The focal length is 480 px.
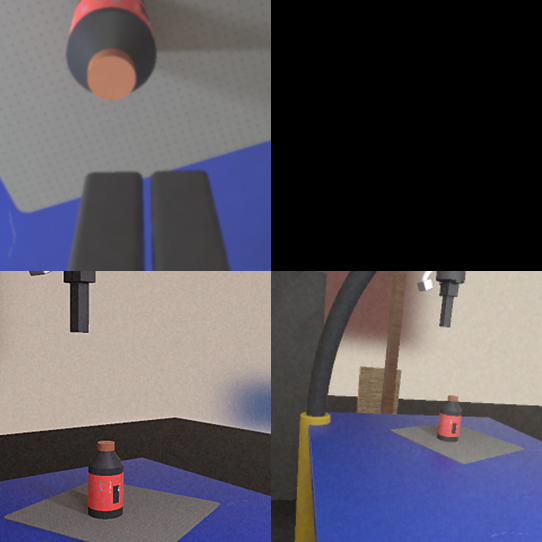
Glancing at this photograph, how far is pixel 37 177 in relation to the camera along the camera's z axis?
0.487 m

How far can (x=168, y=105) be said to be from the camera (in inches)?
17.79

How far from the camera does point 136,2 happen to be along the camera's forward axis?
36.0 cm

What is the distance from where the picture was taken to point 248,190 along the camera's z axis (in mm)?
509

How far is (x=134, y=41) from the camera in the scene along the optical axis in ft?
1.020

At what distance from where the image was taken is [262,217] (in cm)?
52.8
